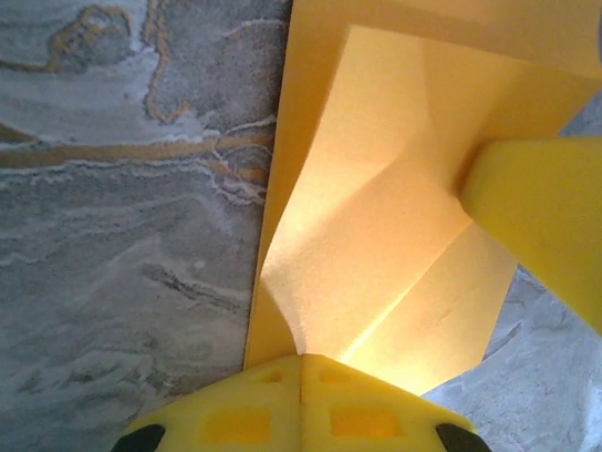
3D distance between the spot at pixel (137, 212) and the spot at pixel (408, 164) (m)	0.051
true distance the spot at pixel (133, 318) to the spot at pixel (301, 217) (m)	0.032
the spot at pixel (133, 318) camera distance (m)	0.066
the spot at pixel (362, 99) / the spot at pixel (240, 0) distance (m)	0.026
